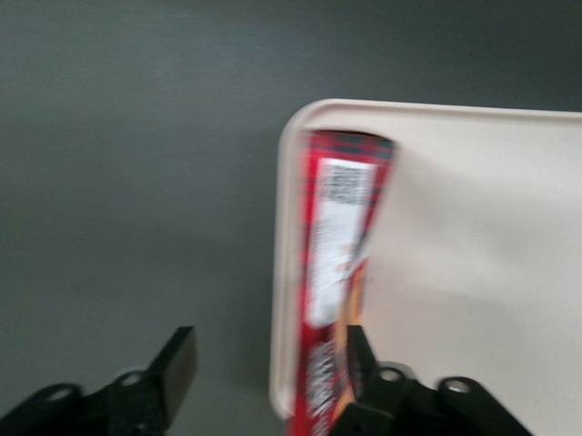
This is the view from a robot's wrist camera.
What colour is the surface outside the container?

The surface is a dark grey with a slight green tint.

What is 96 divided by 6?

96 divided by 6 is 16.

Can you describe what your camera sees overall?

A pale, round-cornered tray sits on a dark surface, with a red plaid packet with a white label lying along its left side. Two black gripper fingers reach in from the bottom edge. The picture is somewhat blurred.

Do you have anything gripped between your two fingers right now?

No, the fingers look open.

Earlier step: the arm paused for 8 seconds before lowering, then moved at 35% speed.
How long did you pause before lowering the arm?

8 seconds

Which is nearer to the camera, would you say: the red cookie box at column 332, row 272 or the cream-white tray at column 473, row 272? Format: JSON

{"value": "red cookie box"}

